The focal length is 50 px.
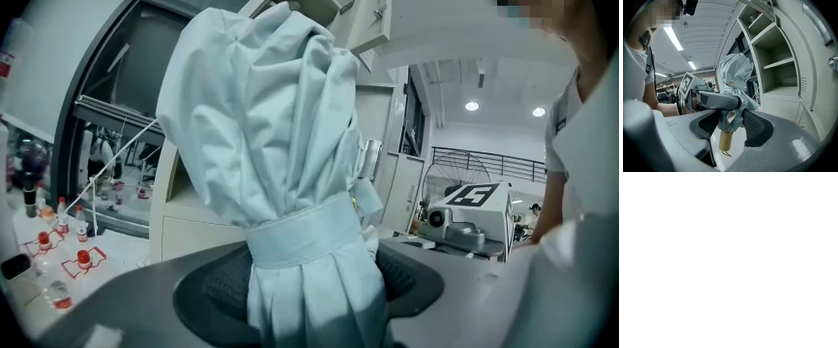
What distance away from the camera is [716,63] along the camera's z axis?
3.659 m

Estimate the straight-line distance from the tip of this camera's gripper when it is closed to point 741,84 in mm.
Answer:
61

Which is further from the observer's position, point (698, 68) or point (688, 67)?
point (698, 68)

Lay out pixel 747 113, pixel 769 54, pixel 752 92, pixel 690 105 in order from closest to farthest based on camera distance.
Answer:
pixel 747 113 → pixel 690 105 → pixel 769 54 → pixel 752 92

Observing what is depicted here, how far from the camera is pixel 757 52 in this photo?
0.387 meters

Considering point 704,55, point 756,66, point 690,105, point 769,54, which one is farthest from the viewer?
point 704,55

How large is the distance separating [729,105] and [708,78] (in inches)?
184.26

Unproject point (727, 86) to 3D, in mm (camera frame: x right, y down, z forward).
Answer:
(-7, 5, 104)

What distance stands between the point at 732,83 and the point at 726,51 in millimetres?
2844

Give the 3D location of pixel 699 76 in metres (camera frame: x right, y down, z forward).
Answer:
(-2.738, -0.738, 4.052)

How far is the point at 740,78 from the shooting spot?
0.350 ft

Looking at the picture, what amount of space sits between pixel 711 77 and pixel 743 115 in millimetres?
4655

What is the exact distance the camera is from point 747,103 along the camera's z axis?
3.83 inches

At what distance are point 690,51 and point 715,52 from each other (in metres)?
1.332

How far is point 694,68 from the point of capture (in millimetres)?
3112

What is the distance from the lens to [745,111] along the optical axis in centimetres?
8.0

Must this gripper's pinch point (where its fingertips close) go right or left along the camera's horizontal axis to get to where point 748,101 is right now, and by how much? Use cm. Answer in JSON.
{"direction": "right", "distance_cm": 4.5}

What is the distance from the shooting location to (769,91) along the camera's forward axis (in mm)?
377

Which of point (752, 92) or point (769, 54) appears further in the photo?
point (752, 92)

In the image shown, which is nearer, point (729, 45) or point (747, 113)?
point (747, 113)

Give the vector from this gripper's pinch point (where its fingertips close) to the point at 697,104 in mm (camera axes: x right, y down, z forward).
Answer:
(-81, 2, 11)

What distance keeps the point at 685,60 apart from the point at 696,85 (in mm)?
3350

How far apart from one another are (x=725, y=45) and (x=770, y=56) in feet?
6.726

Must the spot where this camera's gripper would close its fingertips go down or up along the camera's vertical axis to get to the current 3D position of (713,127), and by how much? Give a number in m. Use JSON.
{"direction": "down", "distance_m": 0.023}

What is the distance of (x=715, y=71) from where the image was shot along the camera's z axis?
14.589 ft

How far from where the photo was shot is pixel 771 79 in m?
0.454

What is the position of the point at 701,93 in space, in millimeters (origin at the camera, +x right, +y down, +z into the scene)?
(-63, 19, 101)
